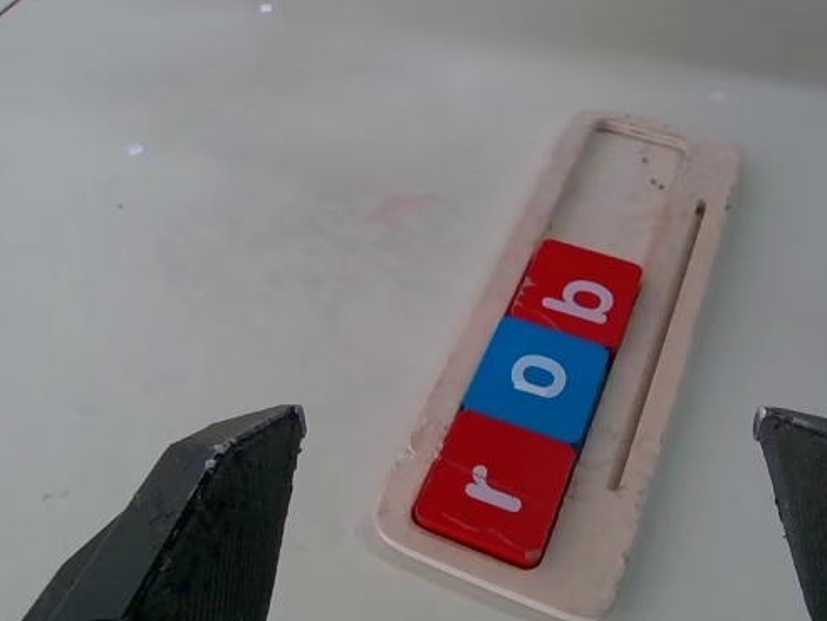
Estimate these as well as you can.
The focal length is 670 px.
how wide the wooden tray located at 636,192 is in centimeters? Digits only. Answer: 6.0
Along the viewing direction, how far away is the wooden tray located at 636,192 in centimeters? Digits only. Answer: 21.8
